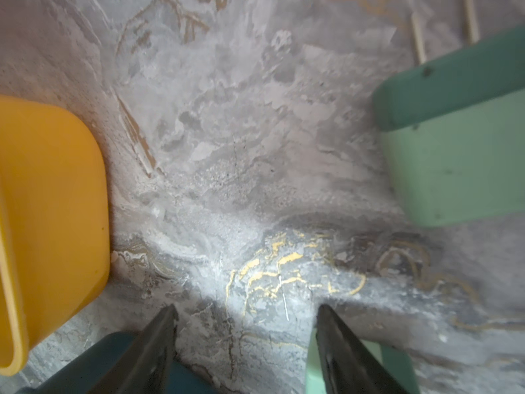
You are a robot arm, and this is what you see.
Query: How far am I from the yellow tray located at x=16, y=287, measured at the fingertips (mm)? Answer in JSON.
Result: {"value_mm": 113}
